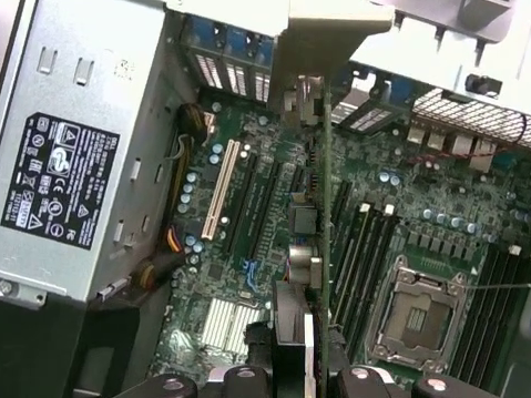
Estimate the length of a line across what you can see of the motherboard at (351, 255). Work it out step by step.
Physical span ≈ 30.2 cm
Opposite edges: (173, 232), (514, 277)
Span in the image = sqrt((514 - 173)^2 + (277 - 232)^2) = 344 px
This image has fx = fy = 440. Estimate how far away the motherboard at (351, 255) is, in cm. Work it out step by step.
Distance from the camera = focal length * physical span / span in the image = 440 * 30.2 / 344 = 38.6 cm
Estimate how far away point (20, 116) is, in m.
0.231
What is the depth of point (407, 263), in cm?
38.4
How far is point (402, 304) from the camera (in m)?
0.383
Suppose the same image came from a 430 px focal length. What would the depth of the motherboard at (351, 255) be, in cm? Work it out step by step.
Distance from the camera = focal length * physical span / span in the image = 430 * 30.2 / 344 = 37.8 cm
